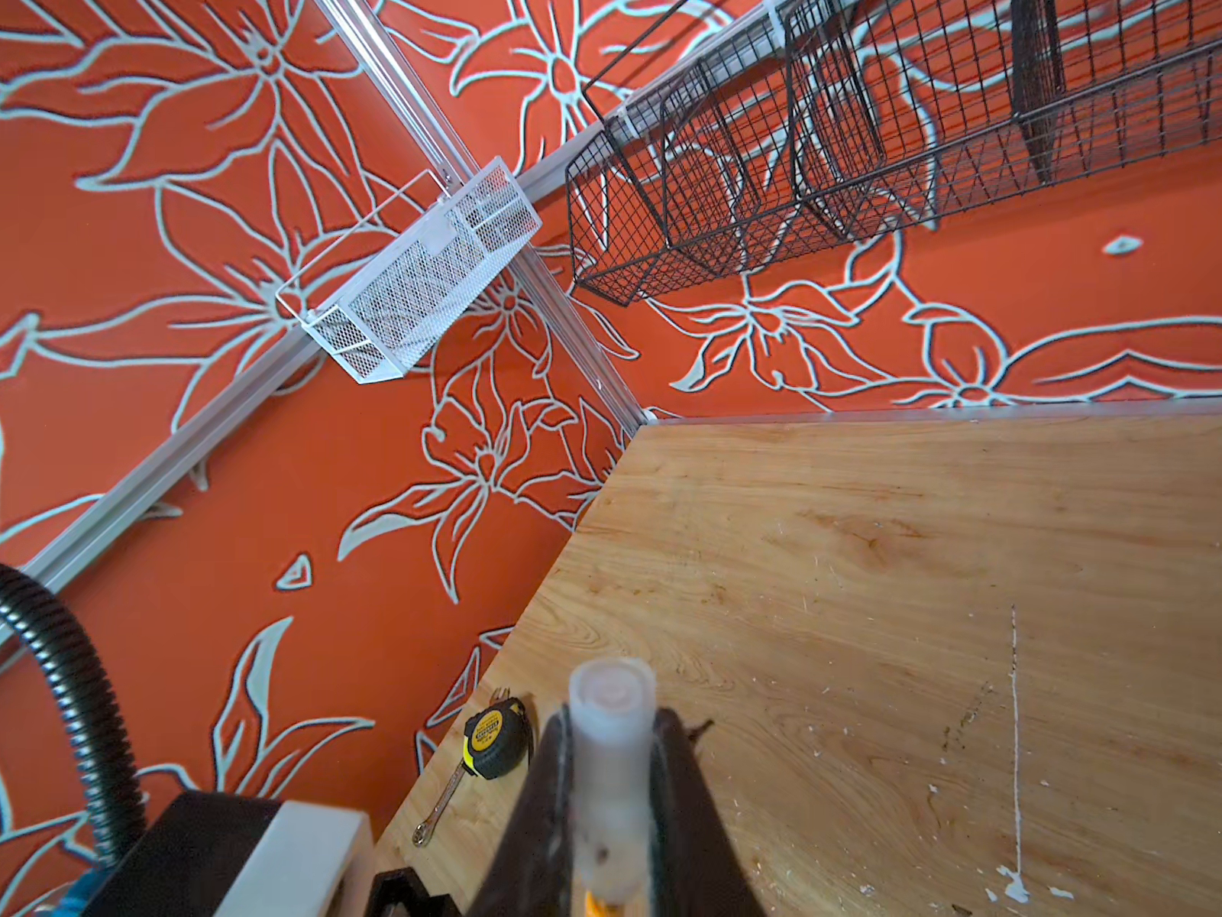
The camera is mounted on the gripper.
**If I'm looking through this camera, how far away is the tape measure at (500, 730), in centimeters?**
55.6 centimeters

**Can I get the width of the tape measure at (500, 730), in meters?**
0.078 meters

